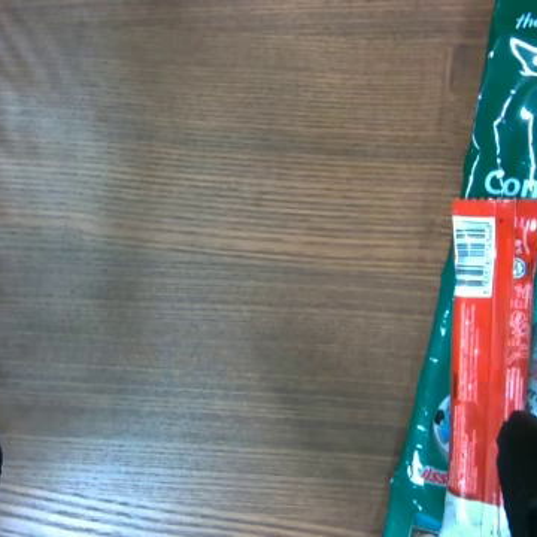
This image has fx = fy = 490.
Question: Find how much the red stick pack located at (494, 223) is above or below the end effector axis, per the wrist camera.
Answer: The red stick pack located at (494, 223) is 5 mm up.

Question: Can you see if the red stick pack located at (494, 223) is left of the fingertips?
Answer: No.

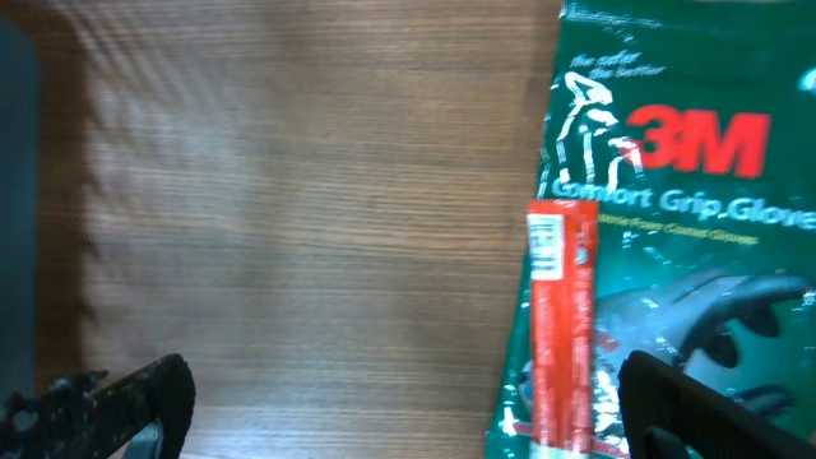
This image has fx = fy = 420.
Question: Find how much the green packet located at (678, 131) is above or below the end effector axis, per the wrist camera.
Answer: The green packet located at (678, 131) is 29 mm up.

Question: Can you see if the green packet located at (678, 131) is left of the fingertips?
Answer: No.

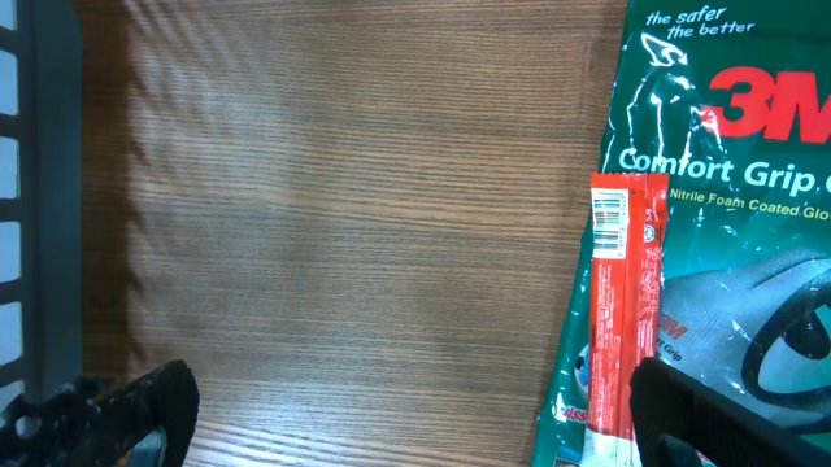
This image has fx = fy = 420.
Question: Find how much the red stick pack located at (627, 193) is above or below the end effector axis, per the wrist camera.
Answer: The red stick pack located at (627, 193) is 5 mm up.

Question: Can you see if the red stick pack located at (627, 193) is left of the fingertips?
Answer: No.

